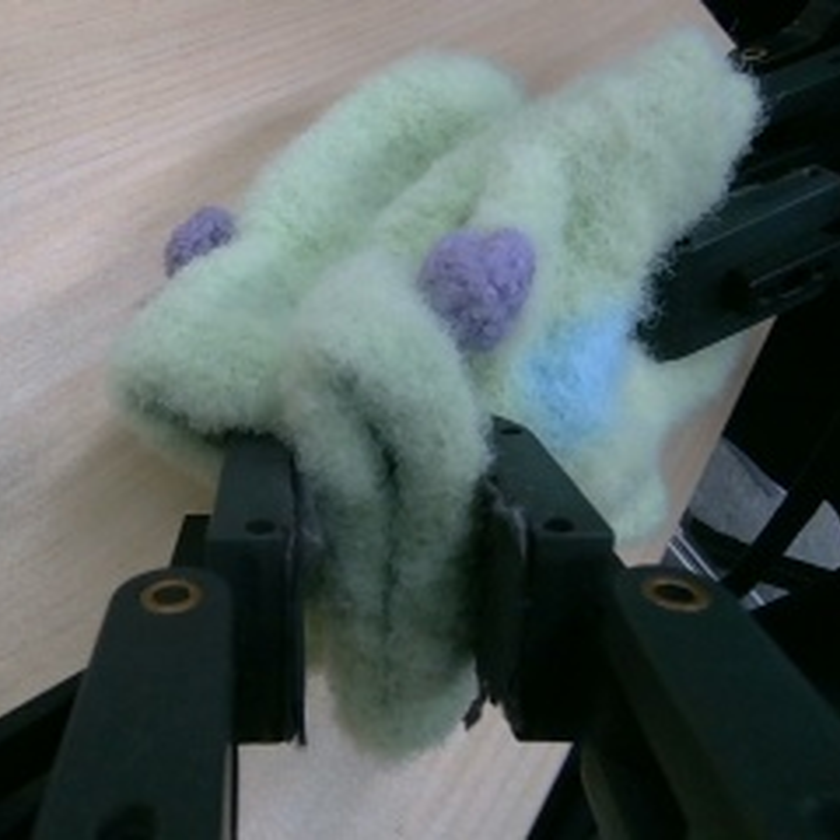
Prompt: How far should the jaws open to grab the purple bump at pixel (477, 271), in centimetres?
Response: Around 1.3 cm across.

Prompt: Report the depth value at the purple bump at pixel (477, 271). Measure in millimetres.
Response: It's roughly 85 mm from the lens.

